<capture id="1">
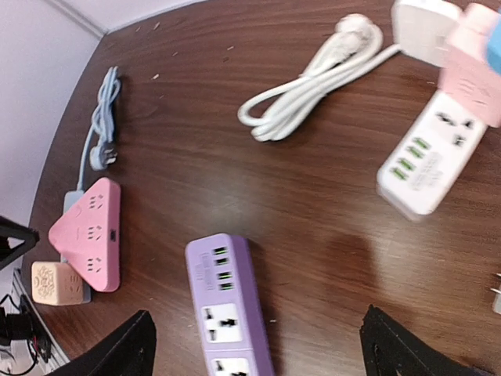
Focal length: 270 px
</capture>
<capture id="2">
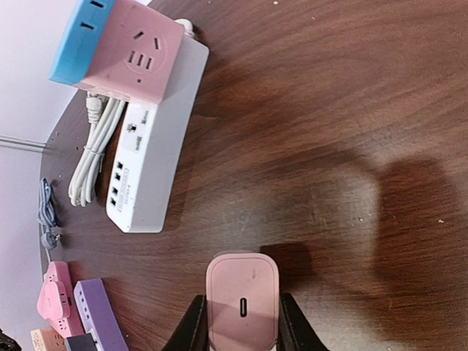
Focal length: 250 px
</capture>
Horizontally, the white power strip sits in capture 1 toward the right.
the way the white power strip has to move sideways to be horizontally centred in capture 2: right.
